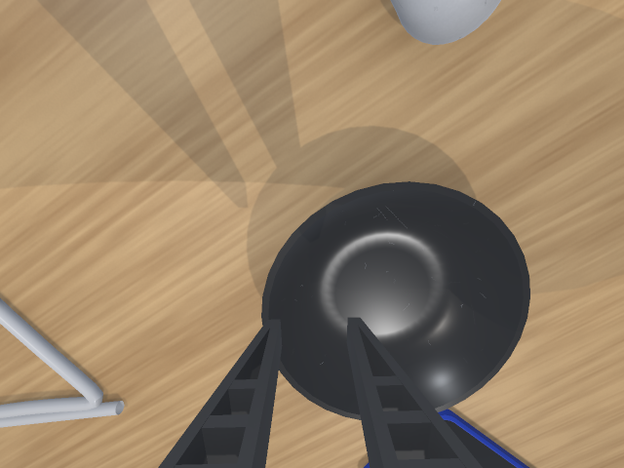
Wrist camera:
The photo places the point at x=141, y=156 at a depth of 125 mm.
The bowl @ x=404, y=288 sits 139 mm from the camera.
Going straight from the point at x=141, y=156 to the bowl @ x=404, y=288 covers 140 mm.
Comparing the point at x=174, y=431 and the point at x=181, y=290, the more distant object is the point at x=174, y=431.
